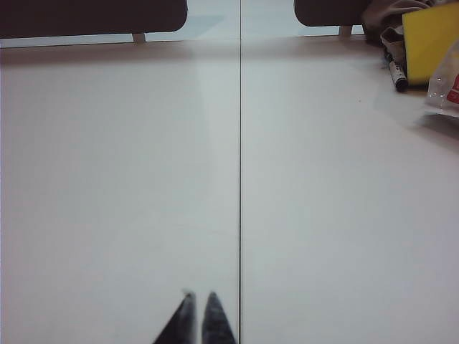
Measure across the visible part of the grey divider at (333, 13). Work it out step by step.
Actual span ~ 12.0 cm
Endpoints: (295, 13), (361, 13)
Apparent span = 361 - 295 = 66 px
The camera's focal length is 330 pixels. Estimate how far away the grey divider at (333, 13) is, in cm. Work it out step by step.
Depth = focal length * actual span / apparent span = 330 * 12.0 / 66 = 60.0 cm
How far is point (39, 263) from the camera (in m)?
0.243
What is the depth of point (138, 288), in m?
0.224
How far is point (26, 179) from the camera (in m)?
0.323
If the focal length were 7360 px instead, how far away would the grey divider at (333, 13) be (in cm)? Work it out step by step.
Depth = focal length * actual span / apparent span = 7360 * 12.0 / 66 = 1338.2 cm
